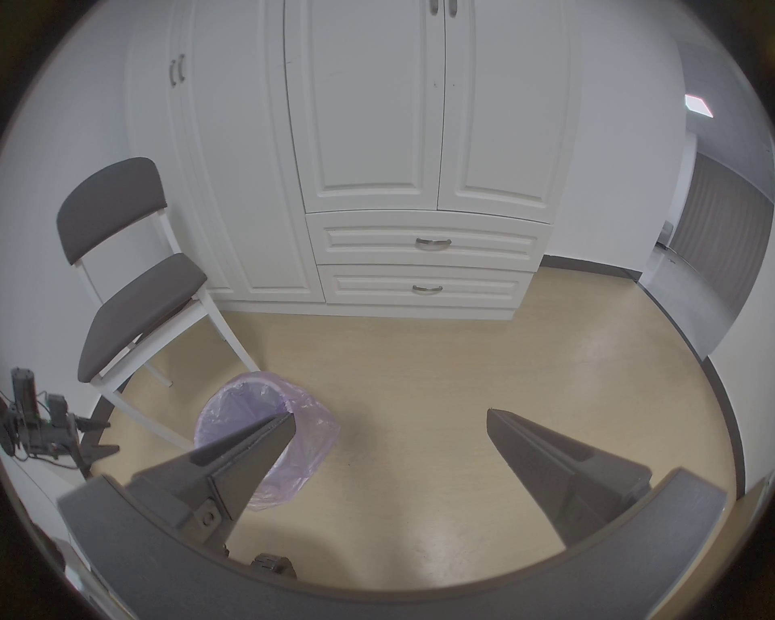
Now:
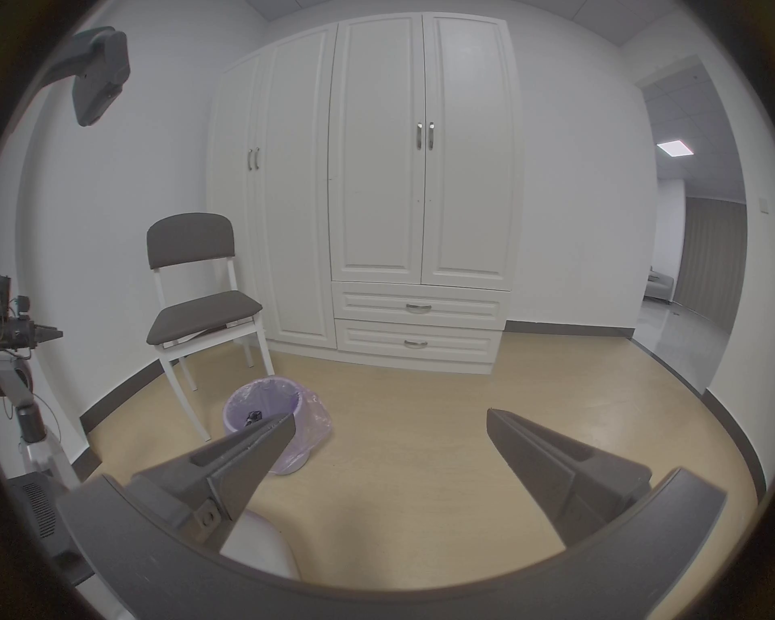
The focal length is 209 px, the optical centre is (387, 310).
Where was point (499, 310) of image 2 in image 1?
[535, 247]
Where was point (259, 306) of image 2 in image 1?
[204, 277]
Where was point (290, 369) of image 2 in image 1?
[271, 336]
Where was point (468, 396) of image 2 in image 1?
[490, 350]
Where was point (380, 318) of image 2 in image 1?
[379, 259]
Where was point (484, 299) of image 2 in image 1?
[519, 232]
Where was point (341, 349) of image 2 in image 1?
[331, 301]
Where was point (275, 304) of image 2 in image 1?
[235, 255]
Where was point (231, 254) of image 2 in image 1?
[163, 206]
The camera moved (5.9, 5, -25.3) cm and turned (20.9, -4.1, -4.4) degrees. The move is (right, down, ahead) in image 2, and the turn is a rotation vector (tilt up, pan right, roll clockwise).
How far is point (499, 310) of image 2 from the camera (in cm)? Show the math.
In image 1: (535, 247)
Lens distortion: too large to triangulate
Depth ~ 84.7 cm
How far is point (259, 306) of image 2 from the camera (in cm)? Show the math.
In image 1: (204, 277)
Lens distortion: too large to triangulate
Depth ~ 64.9 cm
